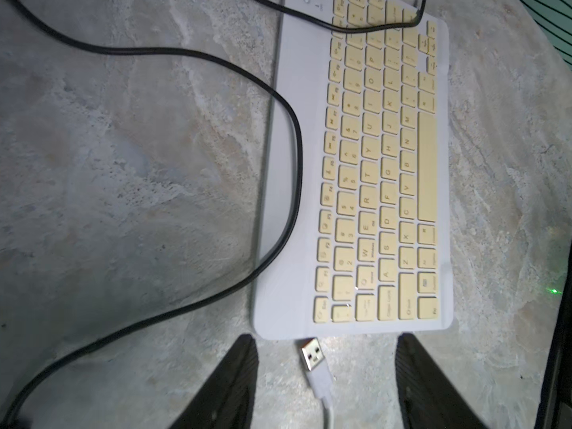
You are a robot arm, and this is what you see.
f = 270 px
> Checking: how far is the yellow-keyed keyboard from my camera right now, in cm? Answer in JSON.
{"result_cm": 18.1}
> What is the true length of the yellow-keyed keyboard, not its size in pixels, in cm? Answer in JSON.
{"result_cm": 20.1}
